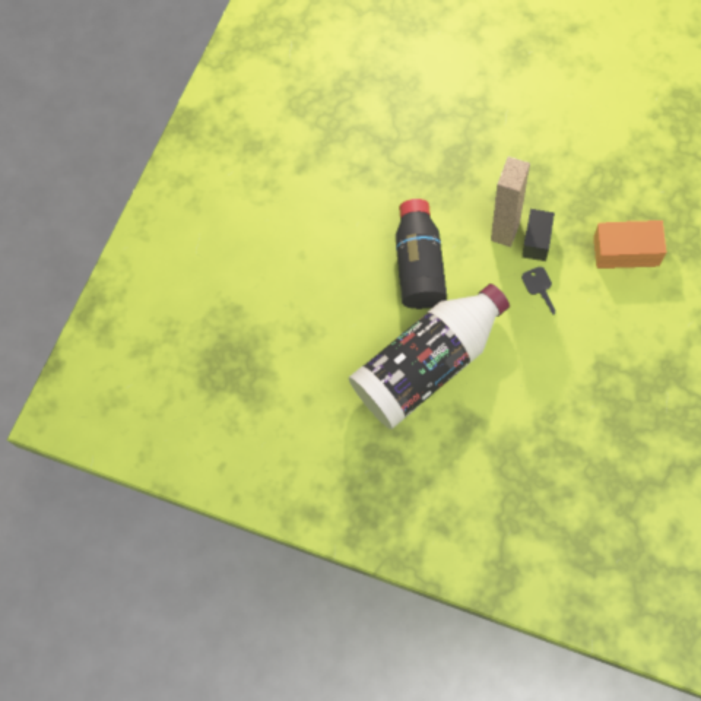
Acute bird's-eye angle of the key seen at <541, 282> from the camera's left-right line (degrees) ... 68
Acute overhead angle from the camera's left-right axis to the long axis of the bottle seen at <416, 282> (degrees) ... 85
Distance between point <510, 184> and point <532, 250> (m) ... 0.102
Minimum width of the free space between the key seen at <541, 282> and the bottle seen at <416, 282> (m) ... 0.076
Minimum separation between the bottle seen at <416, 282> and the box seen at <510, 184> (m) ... 0.049
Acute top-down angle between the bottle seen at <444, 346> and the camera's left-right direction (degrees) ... 40
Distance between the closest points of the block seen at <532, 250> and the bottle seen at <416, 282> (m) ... 0.077
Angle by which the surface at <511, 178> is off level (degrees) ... 1
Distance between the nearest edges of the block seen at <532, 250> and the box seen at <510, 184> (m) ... 0.007
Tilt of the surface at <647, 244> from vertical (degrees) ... 90
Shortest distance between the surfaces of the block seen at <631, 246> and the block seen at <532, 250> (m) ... 0.042
